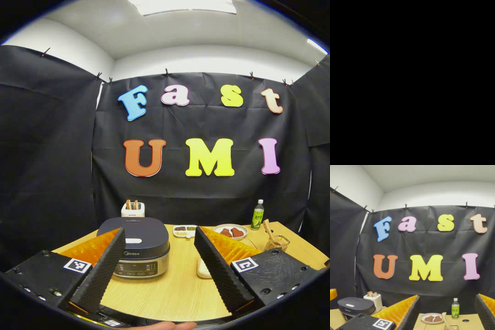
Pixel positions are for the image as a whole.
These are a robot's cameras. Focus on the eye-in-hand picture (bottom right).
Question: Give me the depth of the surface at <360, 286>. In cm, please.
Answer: 117.0 cm.

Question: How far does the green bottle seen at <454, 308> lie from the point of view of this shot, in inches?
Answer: 25.6 in.

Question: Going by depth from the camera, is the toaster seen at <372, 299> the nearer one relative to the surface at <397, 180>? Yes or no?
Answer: Yes.

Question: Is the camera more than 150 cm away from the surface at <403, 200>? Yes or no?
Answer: Yes.

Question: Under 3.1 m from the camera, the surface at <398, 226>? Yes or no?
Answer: Yes.

